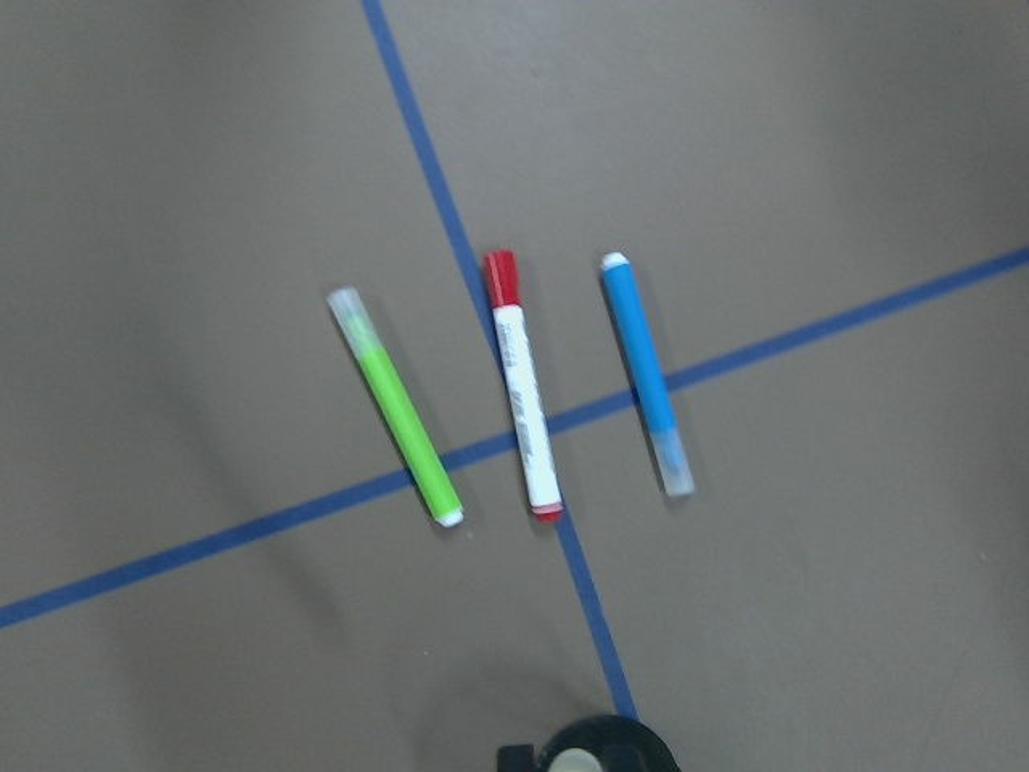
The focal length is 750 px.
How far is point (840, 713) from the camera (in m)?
0.41
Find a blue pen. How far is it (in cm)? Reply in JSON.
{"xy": [619, 282], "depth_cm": 40.6}
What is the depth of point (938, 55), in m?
0.45
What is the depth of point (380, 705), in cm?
38.5
